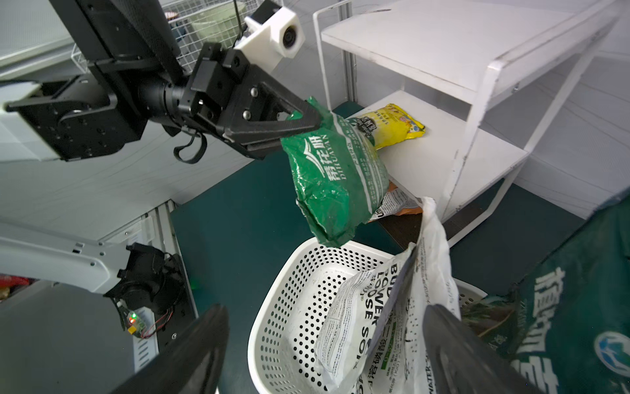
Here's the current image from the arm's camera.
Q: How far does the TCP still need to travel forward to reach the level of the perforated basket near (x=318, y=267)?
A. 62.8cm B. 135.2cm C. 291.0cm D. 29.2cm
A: D.
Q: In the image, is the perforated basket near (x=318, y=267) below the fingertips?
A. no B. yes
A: A.
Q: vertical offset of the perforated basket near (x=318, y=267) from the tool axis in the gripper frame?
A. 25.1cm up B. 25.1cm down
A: B.
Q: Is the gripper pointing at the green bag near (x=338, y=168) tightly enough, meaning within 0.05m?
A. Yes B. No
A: A.
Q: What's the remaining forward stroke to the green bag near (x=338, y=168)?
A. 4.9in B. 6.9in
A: A.
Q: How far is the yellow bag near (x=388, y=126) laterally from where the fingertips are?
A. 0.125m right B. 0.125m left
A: A.
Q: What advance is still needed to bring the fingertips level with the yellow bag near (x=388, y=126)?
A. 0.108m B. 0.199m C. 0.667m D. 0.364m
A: D.
